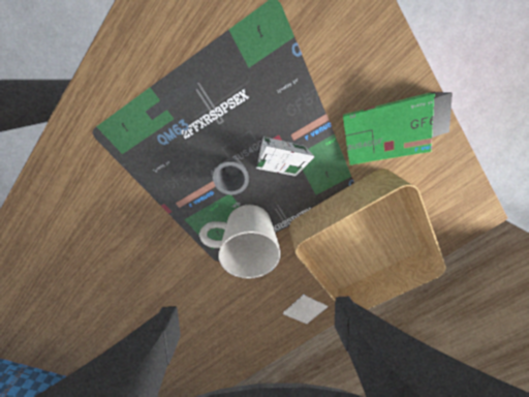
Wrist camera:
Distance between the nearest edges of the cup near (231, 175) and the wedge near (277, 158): 21 millimetres
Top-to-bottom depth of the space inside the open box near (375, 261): 62 millimetres
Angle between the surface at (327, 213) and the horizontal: 90 degrees
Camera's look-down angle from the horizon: 61 degrees
